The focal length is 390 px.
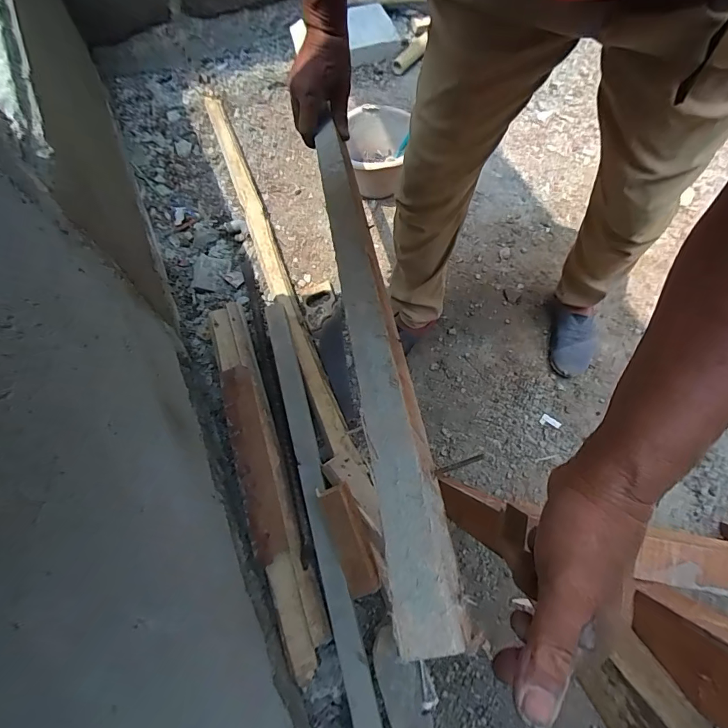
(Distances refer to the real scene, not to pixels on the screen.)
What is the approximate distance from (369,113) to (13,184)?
1.00m

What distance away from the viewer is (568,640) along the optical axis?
19.2cm

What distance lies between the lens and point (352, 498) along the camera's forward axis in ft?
2.53

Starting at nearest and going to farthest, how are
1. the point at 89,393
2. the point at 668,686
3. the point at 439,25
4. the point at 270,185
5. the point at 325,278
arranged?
1. the point at 668,686
2. the point at 89,393
3. the point at 439,25
4. the point at 325,278
5. the point at 270,185

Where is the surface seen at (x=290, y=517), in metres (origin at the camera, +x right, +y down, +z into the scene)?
(-0.154, 0.323, 0.823)

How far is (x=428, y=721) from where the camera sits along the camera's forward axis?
70.2cm

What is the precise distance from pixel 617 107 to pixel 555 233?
2.327 feet

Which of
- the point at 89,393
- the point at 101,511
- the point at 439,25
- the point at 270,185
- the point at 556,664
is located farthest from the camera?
the point at 270,185

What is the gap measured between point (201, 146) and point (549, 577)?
153.1 cm

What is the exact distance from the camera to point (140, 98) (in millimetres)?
1375

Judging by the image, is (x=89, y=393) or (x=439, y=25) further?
(x=439, y=25)

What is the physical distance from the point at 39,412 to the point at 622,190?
776mm

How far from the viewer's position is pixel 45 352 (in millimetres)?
353

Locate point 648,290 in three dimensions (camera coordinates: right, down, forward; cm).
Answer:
(81.8, -21.2, 112.1)

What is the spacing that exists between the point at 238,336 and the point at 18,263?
1.982ft

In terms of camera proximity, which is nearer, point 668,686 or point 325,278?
point 668,686

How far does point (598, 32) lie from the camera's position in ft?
1.40

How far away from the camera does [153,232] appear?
3.905 ft

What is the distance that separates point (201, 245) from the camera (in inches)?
46.79

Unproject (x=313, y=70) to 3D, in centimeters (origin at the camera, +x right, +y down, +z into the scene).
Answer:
(-6.7, -38.9, 51.8)

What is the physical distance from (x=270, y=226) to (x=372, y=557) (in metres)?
0.93

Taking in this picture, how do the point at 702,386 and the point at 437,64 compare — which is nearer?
the point at 702,386

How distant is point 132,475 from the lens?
42.3 cm
